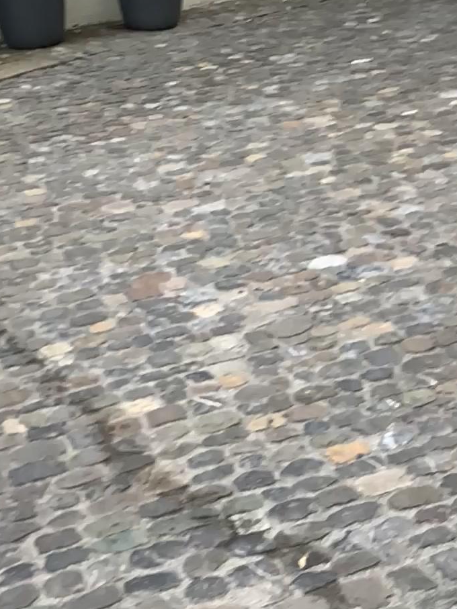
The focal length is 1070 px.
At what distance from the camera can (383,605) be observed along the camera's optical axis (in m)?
2.08

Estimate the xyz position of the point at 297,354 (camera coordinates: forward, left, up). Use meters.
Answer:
(3.10, -0.20, -0.14)

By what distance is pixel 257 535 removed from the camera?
2.33 m

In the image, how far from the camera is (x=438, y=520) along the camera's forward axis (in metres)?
2.33

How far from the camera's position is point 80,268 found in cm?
389

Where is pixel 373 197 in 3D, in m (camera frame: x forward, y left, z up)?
(4.29, -0.58, 0.43)

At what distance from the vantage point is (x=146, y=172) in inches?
192

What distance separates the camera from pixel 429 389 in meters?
2.85

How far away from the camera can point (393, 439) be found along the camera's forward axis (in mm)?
2640

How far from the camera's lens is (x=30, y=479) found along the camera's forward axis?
2.64 m

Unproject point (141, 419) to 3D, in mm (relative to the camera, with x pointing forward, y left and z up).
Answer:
(2856, 231, -306)

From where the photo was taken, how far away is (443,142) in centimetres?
499
